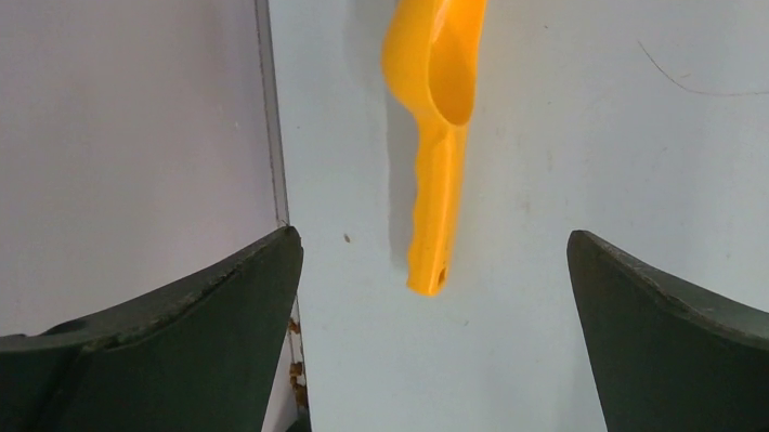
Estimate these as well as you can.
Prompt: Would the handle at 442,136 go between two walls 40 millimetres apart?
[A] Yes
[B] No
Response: A

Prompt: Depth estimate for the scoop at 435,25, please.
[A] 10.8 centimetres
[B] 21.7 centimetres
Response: B

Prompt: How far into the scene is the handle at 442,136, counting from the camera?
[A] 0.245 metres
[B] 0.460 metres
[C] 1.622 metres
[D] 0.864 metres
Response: A

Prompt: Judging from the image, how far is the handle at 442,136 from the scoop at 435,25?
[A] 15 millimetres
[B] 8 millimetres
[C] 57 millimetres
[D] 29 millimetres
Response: C

